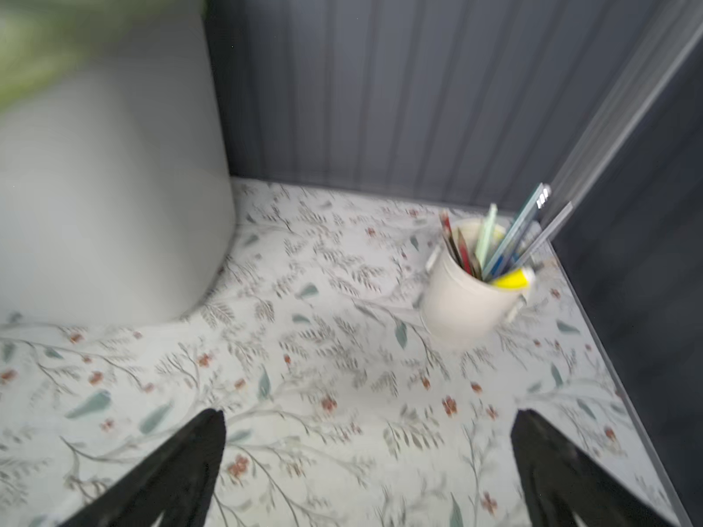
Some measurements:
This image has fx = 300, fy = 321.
Current distance from fingertips to the white cup in inches?
9.1 inches
